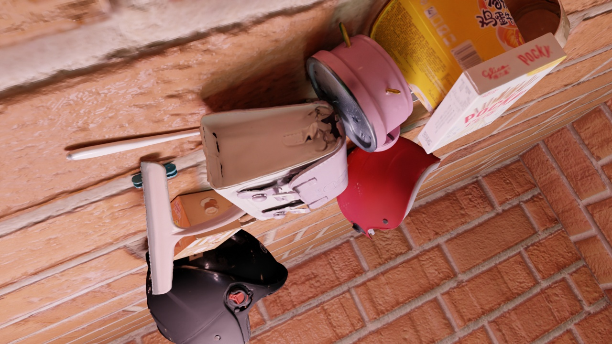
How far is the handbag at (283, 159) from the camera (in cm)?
51.2
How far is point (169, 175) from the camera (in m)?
0.539
